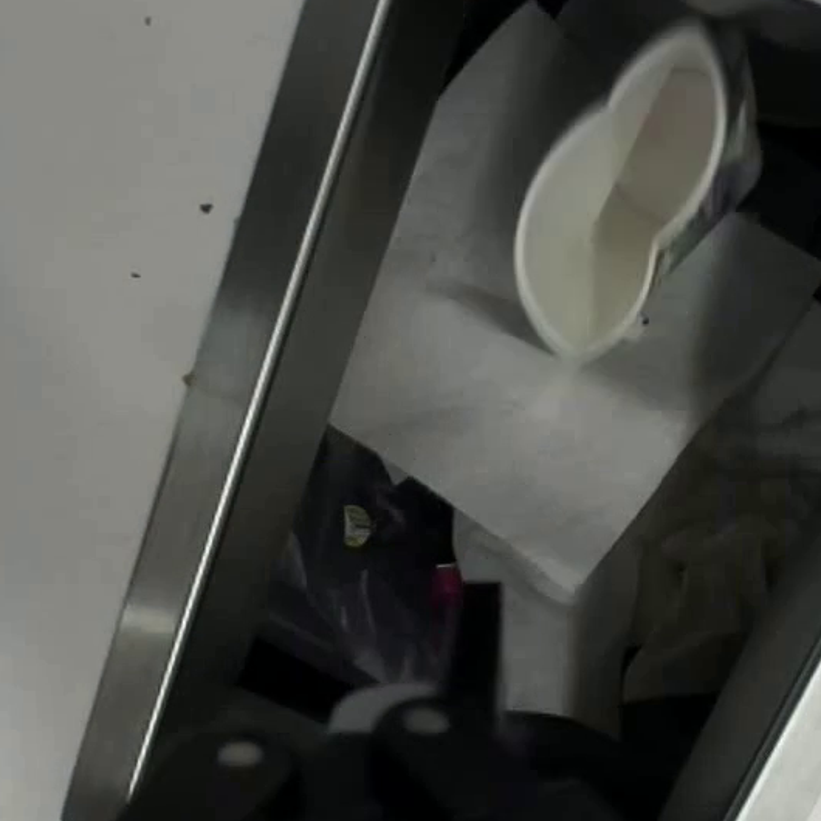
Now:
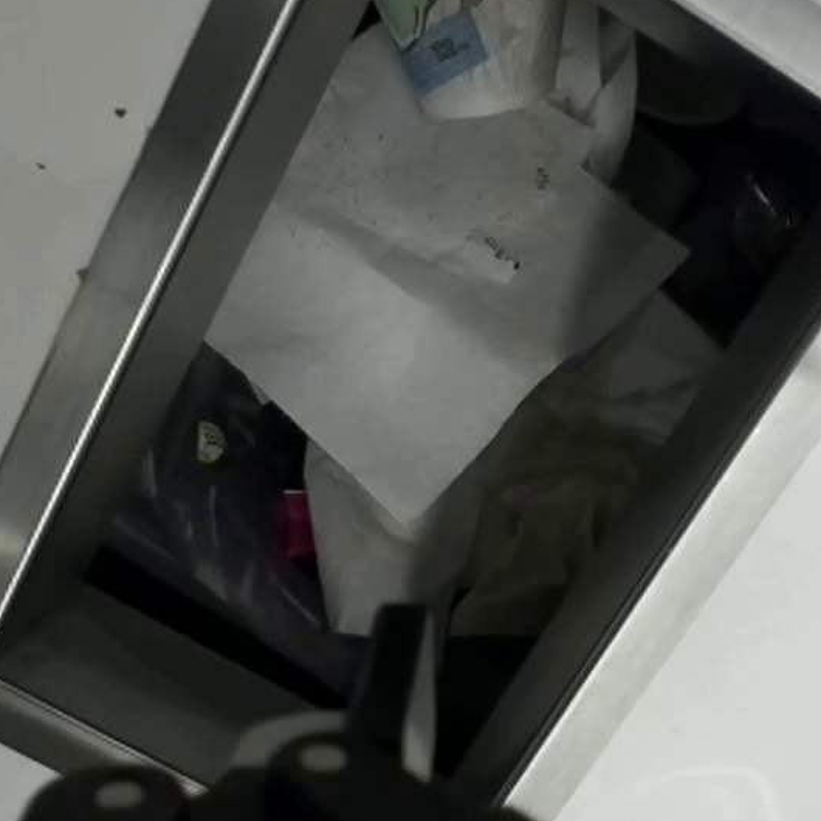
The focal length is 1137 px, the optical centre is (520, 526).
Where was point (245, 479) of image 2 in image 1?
[398, 559]
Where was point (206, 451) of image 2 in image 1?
[354, 535]
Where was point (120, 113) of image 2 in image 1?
[205, 209]
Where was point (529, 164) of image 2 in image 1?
[648, 203]
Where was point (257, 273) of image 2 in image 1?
[383, 349]
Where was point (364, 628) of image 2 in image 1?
[532, 701]
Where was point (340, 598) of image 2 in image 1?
[503, 673]
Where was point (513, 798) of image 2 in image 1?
out of view
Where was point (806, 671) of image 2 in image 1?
out of view
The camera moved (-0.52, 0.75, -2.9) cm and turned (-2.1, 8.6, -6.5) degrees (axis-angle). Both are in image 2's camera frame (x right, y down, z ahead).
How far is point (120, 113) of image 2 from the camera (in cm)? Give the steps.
In image 1: (205, 209)
Lens distortion: small
Without the rotation = (205, 209) rotated by (2.1, -8.6, 6.5) degrees = (51, 99)
Parallax in x = 51 − 120 = -69 px
Pixels from centre = 51 − 520 = -469 px
Depth = (focal length × move right − pixels from centre × move ahead) ÷ parallax = (1137 × (-0.52) − (-469) × (-2.9)) ÷ (-69) = (-591.24 − 1360.1) ÷ (-69) = -1951.34 ÷ (-69) = 28.3 cm
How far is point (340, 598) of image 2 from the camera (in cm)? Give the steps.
In image 1: (503, 673)
Lens distortion: small
Without the rotation = (503, 673) rotated by (2.1, -8.6, 6.5) degrees = (317, 620)
Parallax in x = 317 − 340 = -23 px
Pixels from centre = 317 − 520 = -203 px
Depth = (focal length × move right − pixels from centre × move ahead) ÷ parallax = (1137 × (-0.52) − (-203) × (-2.9)) ÷ (-23) = (-591.24 − 588.7) ÷ (-23) = -1179.94 ÷ (-23) = 51.3 cm
